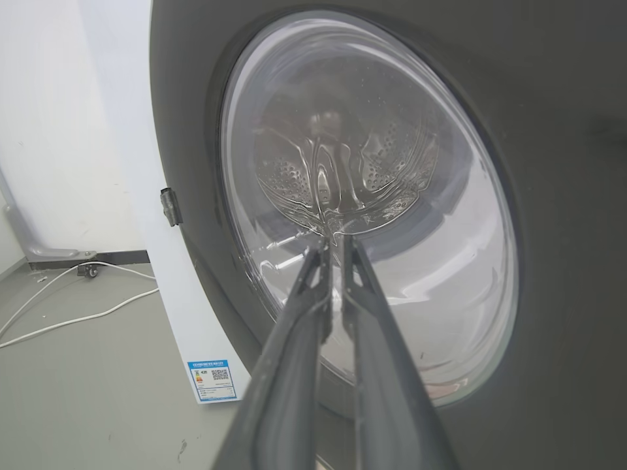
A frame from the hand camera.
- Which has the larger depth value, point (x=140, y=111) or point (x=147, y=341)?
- Point (x=147, y=341)
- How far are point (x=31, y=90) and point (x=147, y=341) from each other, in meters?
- 0.75 m
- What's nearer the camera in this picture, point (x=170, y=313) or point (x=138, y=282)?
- Point (x=170, y=313)
